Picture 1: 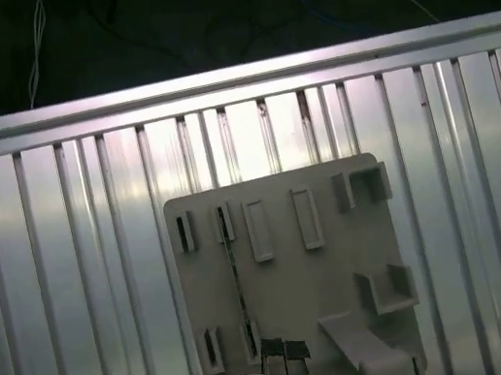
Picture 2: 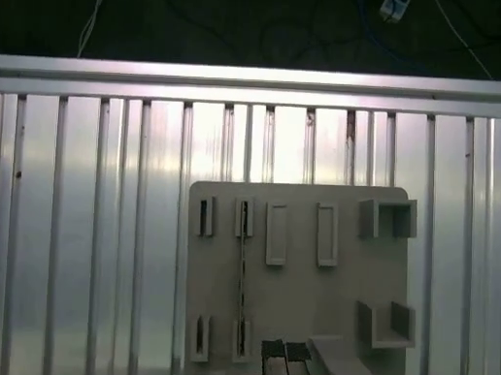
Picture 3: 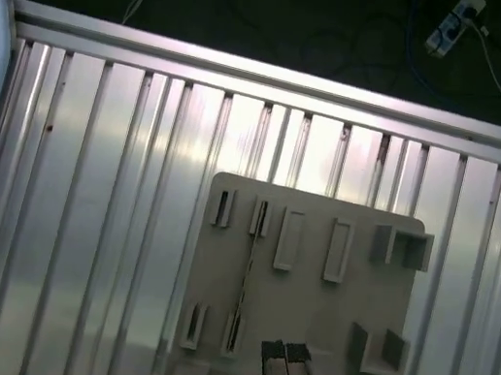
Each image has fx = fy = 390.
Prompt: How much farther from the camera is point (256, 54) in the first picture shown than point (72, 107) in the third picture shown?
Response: 0.831 m

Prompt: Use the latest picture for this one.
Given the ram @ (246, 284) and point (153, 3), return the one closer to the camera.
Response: the ram @ (246, 284)

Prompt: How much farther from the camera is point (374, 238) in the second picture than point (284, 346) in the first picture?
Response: 0.203 m

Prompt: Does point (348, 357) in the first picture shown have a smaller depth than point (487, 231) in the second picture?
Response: yes

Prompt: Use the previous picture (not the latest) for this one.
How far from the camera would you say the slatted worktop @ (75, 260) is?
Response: 0.360 m

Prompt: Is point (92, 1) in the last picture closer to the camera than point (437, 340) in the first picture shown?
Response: no

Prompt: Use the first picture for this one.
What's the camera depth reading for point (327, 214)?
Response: 0.359 m

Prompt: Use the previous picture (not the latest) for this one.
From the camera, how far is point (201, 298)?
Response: 0.350 m

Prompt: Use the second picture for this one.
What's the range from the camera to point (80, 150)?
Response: 0.370 m

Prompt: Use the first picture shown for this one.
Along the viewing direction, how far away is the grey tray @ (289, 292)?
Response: 0.351 m

